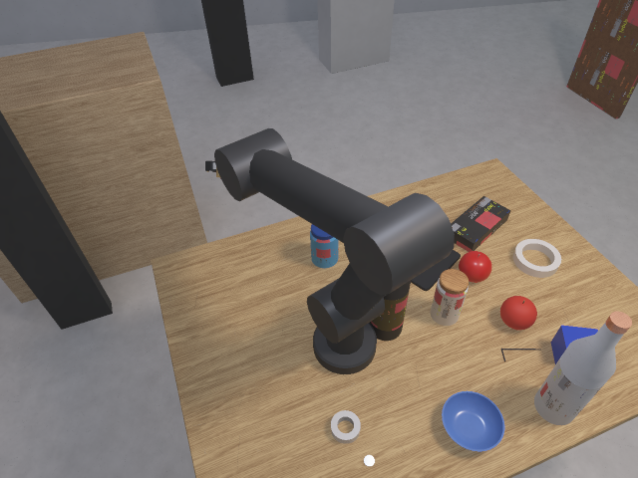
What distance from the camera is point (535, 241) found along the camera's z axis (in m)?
1.20

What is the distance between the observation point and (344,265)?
1196 millimetres

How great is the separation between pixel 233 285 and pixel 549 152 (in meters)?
2.11

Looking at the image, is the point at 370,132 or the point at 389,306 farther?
the point at 370,132

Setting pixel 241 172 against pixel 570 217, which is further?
pixel 570 217

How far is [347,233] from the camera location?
2.137ft

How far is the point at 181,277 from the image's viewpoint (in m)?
1.18

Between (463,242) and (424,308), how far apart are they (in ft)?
0.73

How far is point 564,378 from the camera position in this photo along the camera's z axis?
0.82 meters

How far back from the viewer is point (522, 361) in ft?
3.29

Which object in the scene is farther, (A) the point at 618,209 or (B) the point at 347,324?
(A) the point at 618,209

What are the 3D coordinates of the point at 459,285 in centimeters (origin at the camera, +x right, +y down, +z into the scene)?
(28.7, 9.5, 98.0)

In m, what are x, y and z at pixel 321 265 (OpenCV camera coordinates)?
(0.006, 0.065, 1.177)

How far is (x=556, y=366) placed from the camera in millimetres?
847

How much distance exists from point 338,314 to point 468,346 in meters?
0.35

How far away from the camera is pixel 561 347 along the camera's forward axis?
3.185 ft

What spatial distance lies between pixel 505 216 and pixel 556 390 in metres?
0.53
